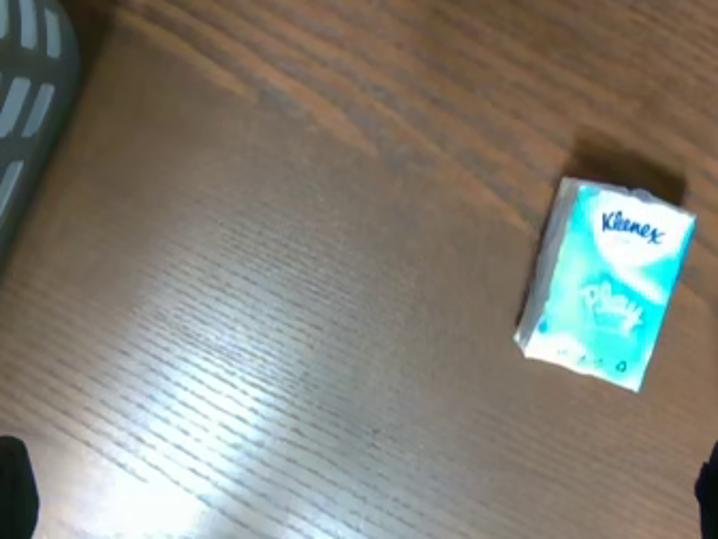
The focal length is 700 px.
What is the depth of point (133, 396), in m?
0.32
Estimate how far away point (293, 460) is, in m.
0.32
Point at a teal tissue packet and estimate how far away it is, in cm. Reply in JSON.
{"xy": [618, 234], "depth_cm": 27.3}
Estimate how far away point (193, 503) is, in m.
0.32
